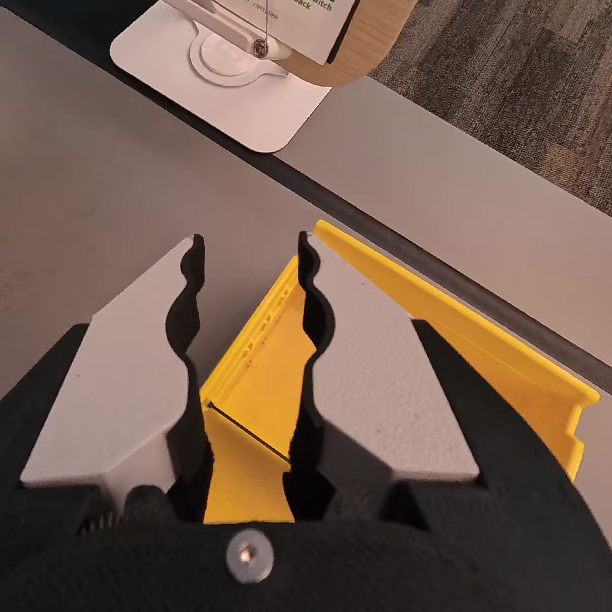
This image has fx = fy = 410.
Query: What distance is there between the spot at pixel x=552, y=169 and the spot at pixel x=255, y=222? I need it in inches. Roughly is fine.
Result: 54
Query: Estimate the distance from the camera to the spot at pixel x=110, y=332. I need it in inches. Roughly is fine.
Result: 3
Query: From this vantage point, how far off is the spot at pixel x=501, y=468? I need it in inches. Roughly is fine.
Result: 3
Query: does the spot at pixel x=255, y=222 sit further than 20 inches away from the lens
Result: no
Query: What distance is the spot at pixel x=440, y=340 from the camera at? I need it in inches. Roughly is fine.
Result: 4
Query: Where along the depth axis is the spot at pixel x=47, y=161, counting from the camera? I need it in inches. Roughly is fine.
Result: 14
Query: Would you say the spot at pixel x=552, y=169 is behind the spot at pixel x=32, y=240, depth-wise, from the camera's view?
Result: yes
